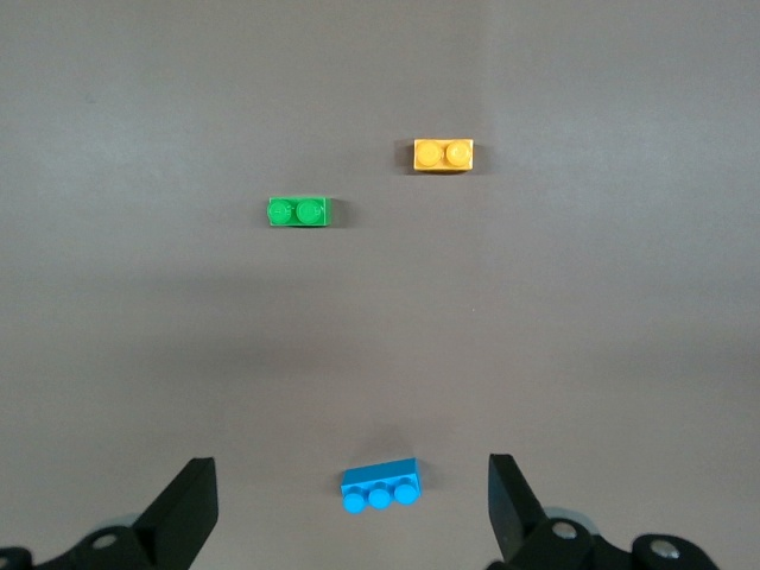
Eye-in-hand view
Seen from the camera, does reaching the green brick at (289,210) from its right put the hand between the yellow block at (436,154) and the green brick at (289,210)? Yes
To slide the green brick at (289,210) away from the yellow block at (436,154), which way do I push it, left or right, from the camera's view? Left
